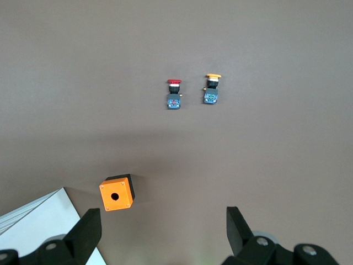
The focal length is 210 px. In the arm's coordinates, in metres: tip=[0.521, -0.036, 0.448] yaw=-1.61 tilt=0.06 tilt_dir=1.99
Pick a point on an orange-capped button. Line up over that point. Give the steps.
Orange-capped button: pixel (211, 91)
Where the gripper would land: (180, 131)
Gap right in the image: about 0.084 m
Gap up in the image: about 0.111 m
Image right, in the arm's axes = (cos(yaw), sin(yaw)) = (cos(-1.61), sin(-1.61)) = (-0.039, -0.999)
Image up, in the arm's axes = (-sin(yaw), cos(yaw)) = (0.999, -0.039)
Move = gap right * image right + gap up * image up = 0.084 * (-0.039, -0.999) + 0.111 * (0.999, -0.039) = (0.108, -0.088) m
Goal = tip + move = (0.521, -0.036) + (0.108, -0.088) = (0.629, -0.124) m
Length of the move = sqrt(0.108^2 + (-0.088)^2) = 0.139 m
Lined up before the move (within 0.02 m)? 0.139 >= 0.02, so no
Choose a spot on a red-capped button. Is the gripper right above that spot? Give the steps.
Red-capped button: pixel (174, 95)
Where the gripper would land: (180, 131)
Gap right in the image: about -0.014 m
Gap up in the image: about 0.103 m
Image right, in the arm's axes = (cos(yaw), sin(yaw)) = (cos(-1.61), sin(-1.61)) = (-0.039, -0.999)
Image up, in the arm's axes = (-sin(yaw), cos(yaw)) = (0.999, -0.039)
Move = gap right * image right + gap up * image up = -0.014 * (-0.039, -0.999) + 0.103 * (0.999, -0.039) = (0.103, 0.010) m
Goal = tip + move = (0.521, -0.036) + (0.103, 0.010) = (0.624, -0.026) m
Length of the move = sqrt(0.103^2 + 0.010^2) = 0.103 m
Lined up (within 0.02 m)? 0.103 >= 0.02, so no
